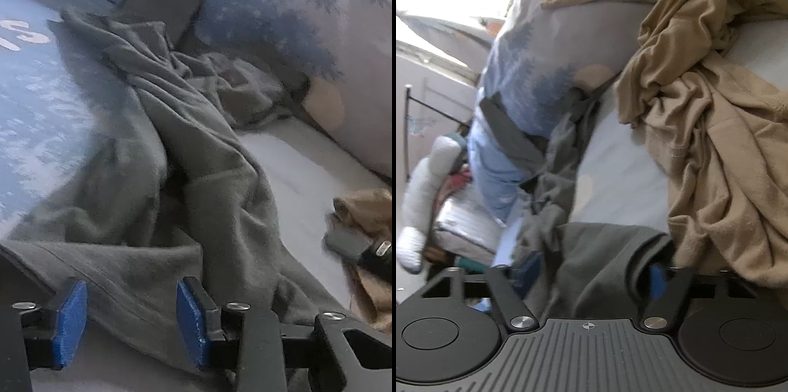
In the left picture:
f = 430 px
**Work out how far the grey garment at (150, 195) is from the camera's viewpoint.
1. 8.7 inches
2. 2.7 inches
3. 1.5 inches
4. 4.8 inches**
1

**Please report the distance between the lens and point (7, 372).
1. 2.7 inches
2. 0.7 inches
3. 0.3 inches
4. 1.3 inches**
1

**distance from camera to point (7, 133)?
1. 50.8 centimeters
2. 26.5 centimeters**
2

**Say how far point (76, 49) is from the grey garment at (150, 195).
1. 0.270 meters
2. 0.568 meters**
1

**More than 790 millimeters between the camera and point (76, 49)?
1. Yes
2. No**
2

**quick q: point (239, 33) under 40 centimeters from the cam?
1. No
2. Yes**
1

